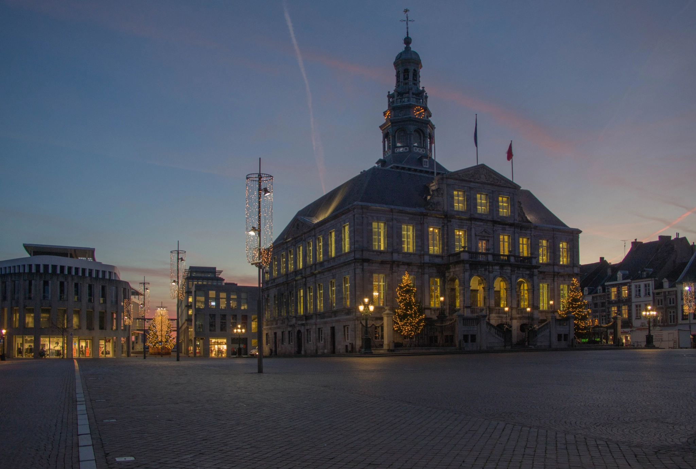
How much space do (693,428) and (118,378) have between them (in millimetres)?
20178

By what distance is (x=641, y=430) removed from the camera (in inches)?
369

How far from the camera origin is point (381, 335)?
57.4 meters

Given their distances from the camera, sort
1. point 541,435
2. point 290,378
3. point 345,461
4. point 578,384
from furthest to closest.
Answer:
point 290,378 → point 578,384 → point 541,435 → point 345,461

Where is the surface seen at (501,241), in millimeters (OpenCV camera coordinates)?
(16210, 718, 65688)

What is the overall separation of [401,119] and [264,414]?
66520mm

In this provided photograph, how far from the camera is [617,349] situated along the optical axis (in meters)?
52.1

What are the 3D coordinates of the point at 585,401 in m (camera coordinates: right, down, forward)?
(4.96, 3.49, 12.99)

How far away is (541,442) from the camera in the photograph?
334 inches

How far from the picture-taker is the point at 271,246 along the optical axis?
30.4 meters

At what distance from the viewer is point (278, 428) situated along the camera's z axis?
10.1m

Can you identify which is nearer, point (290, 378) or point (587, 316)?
point (290, 378)

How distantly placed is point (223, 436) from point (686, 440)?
6.53m

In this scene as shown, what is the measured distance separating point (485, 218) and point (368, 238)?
13623mm

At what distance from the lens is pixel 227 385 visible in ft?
63.3

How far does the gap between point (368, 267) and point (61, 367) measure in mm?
29829

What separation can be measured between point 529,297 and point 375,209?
19.3 metres

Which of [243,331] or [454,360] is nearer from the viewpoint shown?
[454,360]

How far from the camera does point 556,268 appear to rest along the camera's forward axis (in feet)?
230

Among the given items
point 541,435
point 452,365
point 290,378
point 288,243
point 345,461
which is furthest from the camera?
point 288,243

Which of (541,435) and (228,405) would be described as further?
(228,405)

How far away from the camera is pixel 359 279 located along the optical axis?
191 ft

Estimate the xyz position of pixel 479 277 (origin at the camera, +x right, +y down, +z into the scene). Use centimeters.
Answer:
(1312, 429, 6228)
